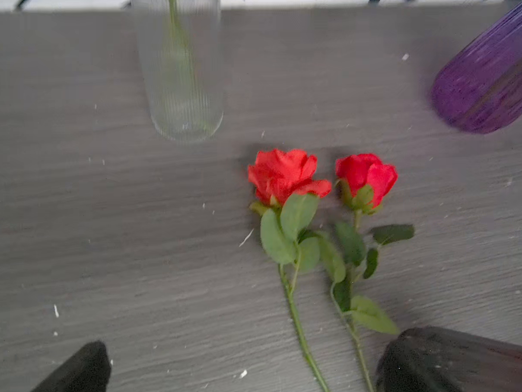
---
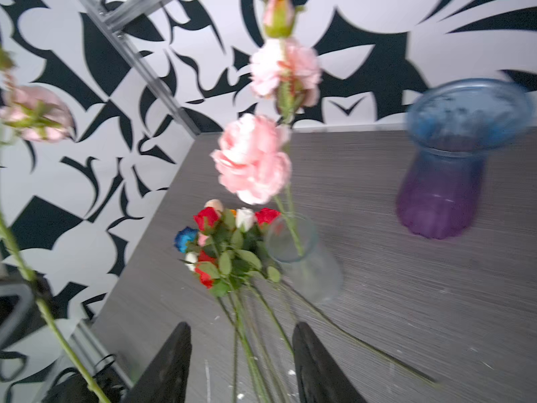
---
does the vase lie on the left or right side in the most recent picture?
right
